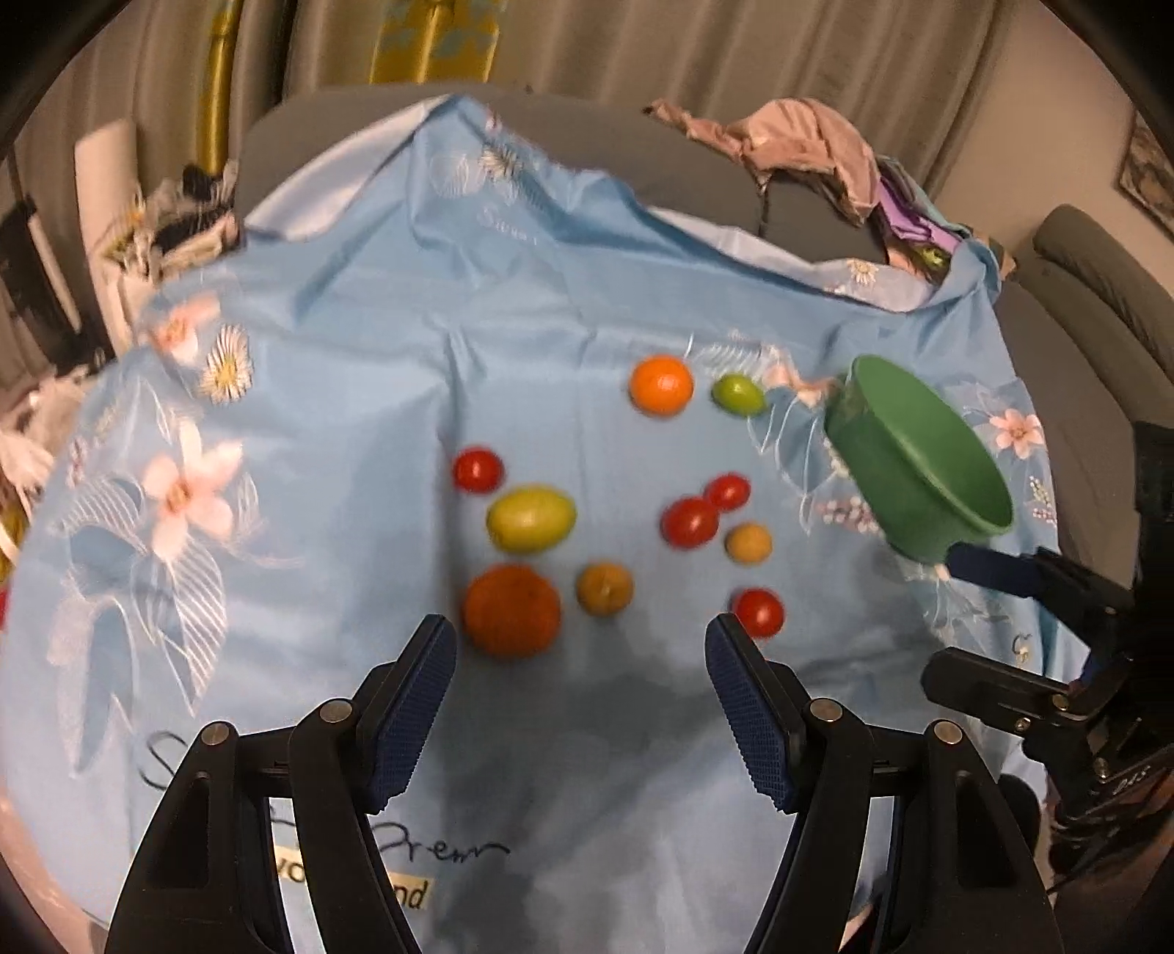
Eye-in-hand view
Operator: Should someone behind the camera, looking the same way, grab the blue cloth at (254, 521) with their right or left hand if they want to reach across their body?
Robot: Right
Operator: Right or left: which direction should I push the green bowl at (931, 485) to close its gap with the photo's centre line?
Robot: Left
